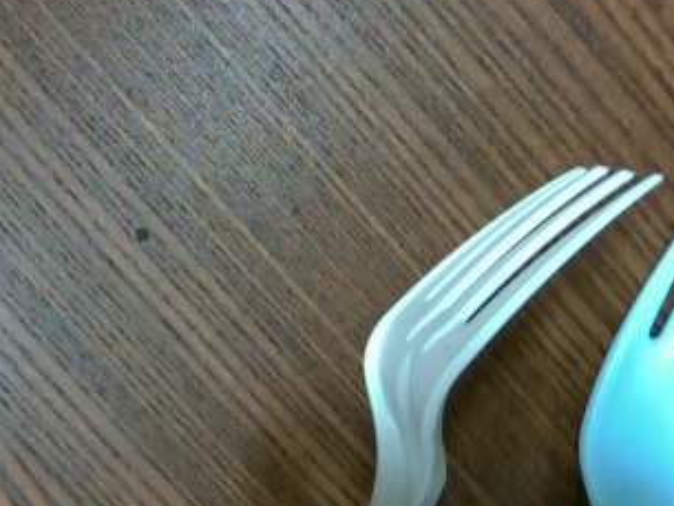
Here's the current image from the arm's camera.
In camera coordinates, the spot at (x=396, y=155) has a depth of 12 centimetres.
The z-distance from the camera to the spot at (x=412, y=319) is 11 centimetres.
The spot at (x=248, y=9) is at a depth of 12 centimetres.
The distance from the camera to the spot at (x=1, y=292) is 12 centimetres.
The z-distance from the camera to the spot at (x=277, y=334) is 12 centimetres.
The spot at (x=104, y=334) is at a depth of 12 centimetres.
The camera is separated from the spot at (x=493, y=264) by 12 centimetres.
